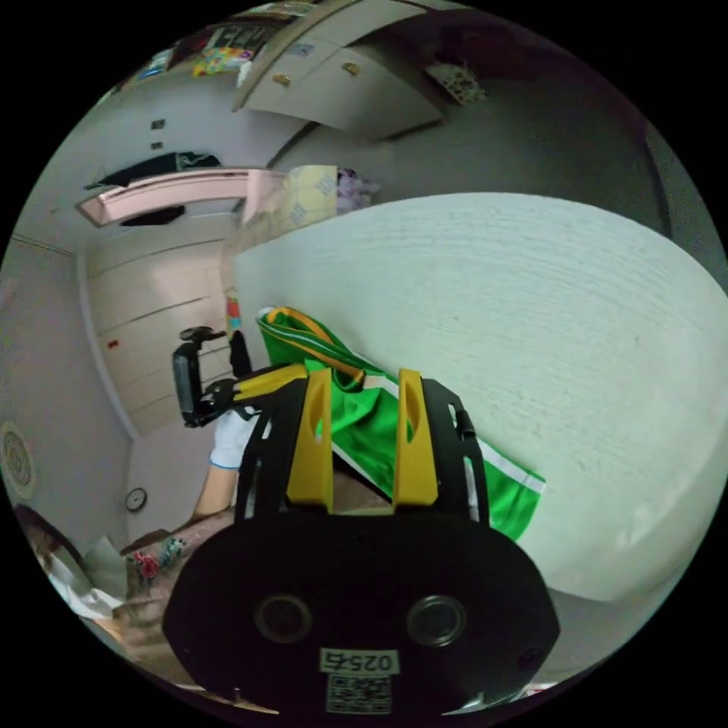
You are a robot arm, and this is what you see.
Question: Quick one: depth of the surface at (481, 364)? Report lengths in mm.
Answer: 149 mm.

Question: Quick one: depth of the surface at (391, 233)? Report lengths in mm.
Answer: 166 mm.

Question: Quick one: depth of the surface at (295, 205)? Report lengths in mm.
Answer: 624 mm.

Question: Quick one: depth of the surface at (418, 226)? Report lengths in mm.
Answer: 146 mm.

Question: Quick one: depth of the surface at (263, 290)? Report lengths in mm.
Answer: 429 mm.

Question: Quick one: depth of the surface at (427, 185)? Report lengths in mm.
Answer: 677 mm.

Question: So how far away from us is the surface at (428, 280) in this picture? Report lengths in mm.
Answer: 159 mm.

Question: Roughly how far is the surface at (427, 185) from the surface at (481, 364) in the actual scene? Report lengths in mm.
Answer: 957 mm.

